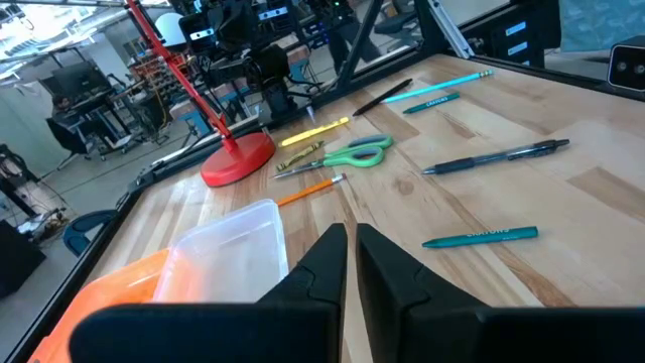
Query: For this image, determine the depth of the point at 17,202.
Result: 3629 millimeters, roughly.
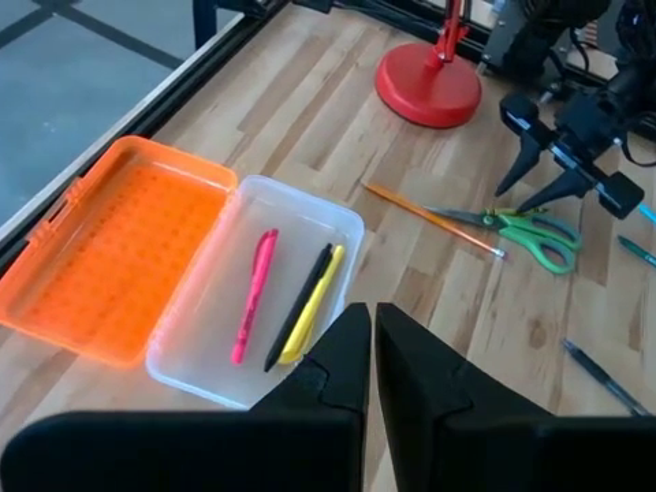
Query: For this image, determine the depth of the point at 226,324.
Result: 407 millimeters, roughly.
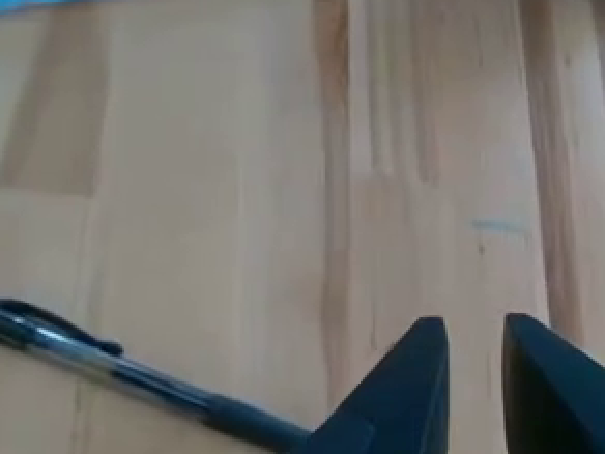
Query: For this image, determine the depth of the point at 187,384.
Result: 232 millimeters, roughly.
